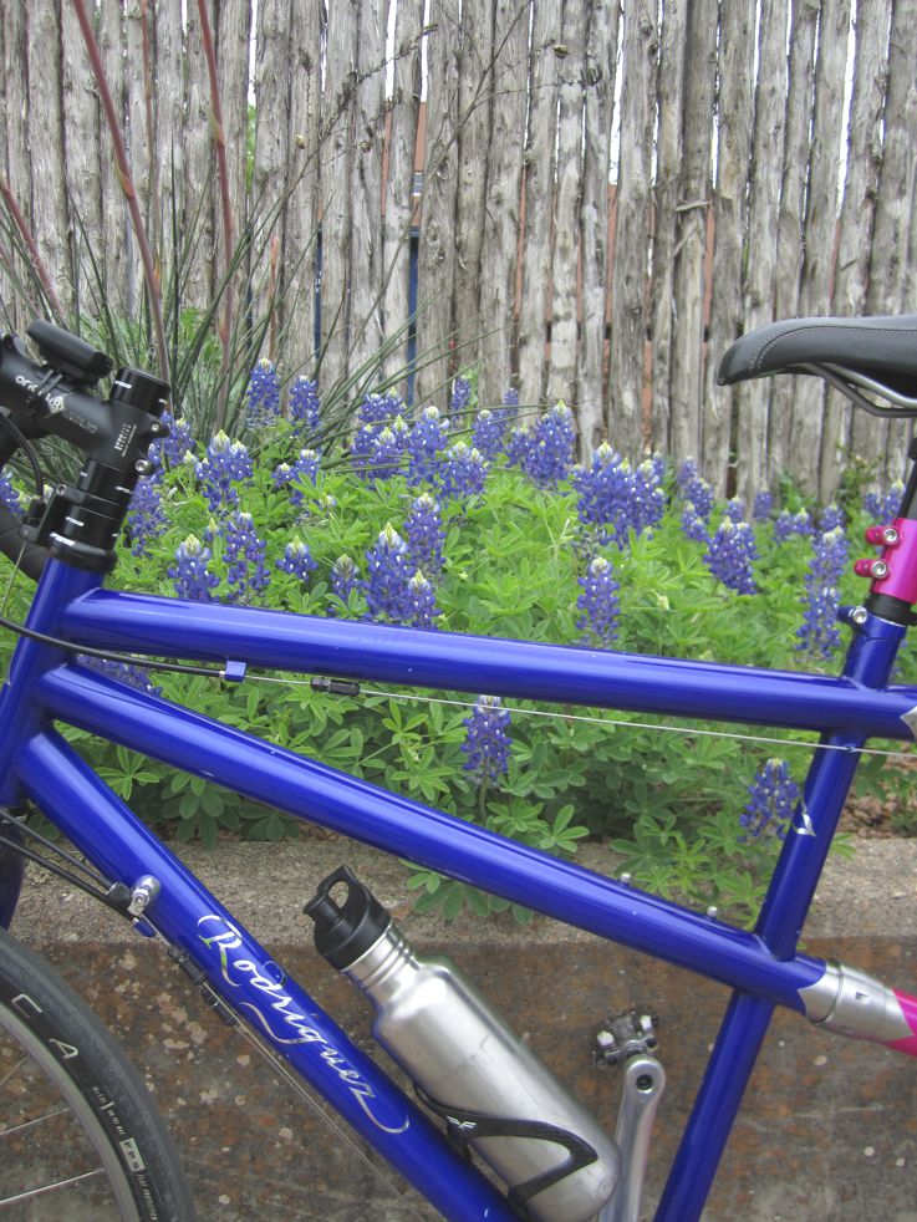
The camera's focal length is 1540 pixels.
What's the distance from my viewpoint to the black bottle cap, in metres? Number only.
=> 0.878
Could you estimate how far the bluebonnet flower located at (823, 594) is from the camera, in metres? Number only.
=> 1.156
is the spot at (134, 862) nearer to camera compared to the spot at (454, 493)
(yes/no)
=> Yes.
Could you estimate how far the spot at (222, 629) is from the camera, in metres? Number only.
=> 0.855
How far off is the spot at (468, 1032) from whoever took this picture, in metres? Number only.
=> 0.880
